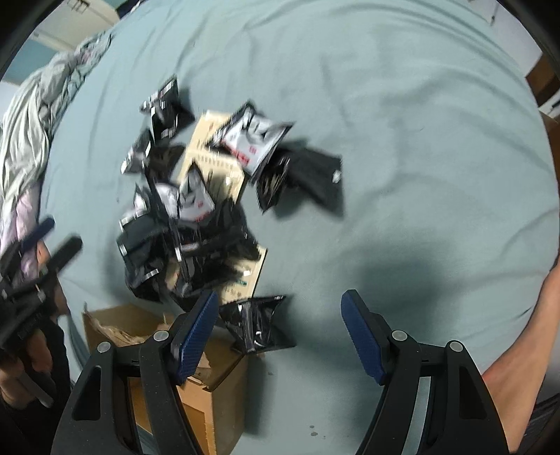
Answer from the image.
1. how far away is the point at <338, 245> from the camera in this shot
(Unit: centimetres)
The depth is 15.3 cm.
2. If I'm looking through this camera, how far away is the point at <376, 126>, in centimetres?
14.7 cm, roughly.
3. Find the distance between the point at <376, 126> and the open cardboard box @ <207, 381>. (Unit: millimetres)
The distance is about 225 mm.
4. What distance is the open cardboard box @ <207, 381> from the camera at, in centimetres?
Around 11.8 cm.
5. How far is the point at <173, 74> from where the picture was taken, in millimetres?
Somewhere near 183 mm.
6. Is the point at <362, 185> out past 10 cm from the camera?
yes
